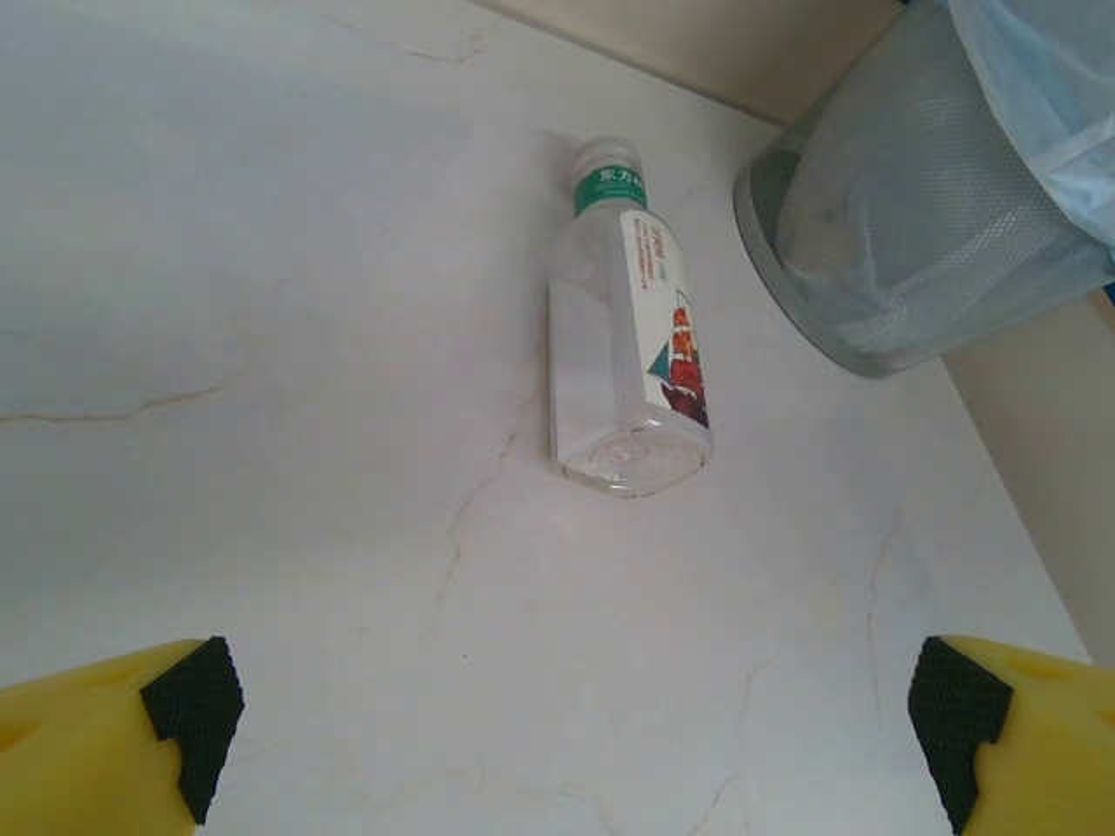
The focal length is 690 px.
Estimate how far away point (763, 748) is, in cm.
31.7
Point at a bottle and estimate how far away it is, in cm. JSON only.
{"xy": [629, 413], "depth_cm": 27.1}
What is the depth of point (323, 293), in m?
0.285
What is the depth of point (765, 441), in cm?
42.1
